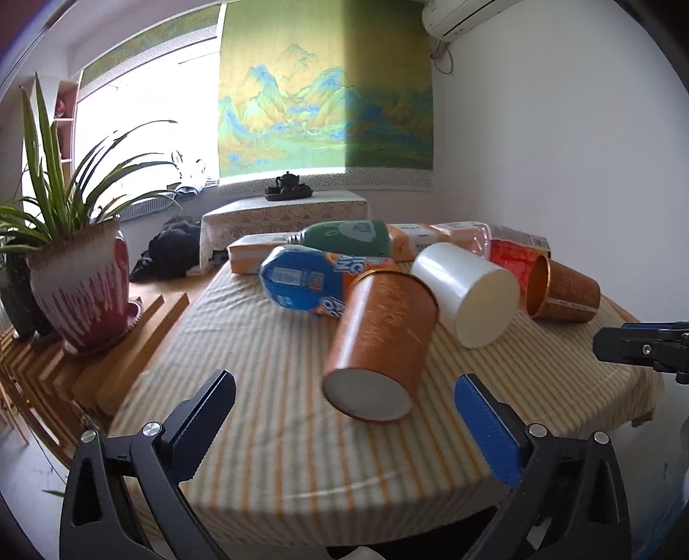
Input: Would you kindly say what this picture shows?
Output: A gripper is facing a cloth-covered table with cups, bottles and packages lying on it, in a room with a potted plant and a landscape hanging.
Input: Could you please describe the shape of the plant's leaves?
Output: The leaves are long, narrow and pointed.
Input: which of the green bottle seen at (348, 237) and the brown paper cup seen at (380, 340) does the camera see from farther away
Output: the green bottle
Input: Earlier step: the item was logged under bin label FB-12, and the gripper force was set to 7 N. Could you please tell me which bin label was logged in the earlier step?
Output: FB-12
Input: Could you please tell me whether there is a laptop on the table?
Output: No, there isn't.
